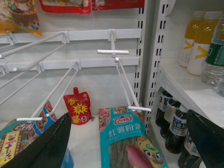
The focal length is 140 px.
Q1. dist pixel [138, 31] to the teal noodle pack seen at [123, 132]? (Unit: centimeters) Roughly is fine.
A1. Approx. 36 cm

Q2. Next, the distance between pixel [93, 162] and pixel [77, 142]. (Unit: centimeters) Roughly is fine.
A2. Approx. 11 cm

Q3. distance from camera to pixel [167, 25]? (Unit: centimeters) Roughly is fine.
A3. Approx. 50 cm

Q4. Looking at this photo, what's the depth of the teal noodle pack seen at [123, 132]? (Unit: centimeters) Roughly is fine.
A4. Approx. 51 cm

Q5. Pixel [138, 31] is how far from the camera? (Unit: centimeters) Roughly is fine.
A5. Approx. 47 cm

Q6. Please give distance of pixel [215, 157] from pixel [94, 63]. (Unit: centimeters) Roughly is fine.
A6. Approx. 47 cm

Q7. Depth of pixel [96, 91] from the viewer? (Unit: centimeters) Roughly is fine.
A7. Approx. 61 cm

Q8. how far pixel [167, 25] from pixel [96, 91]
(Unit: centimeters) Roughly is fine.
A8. Approx. 38 cm

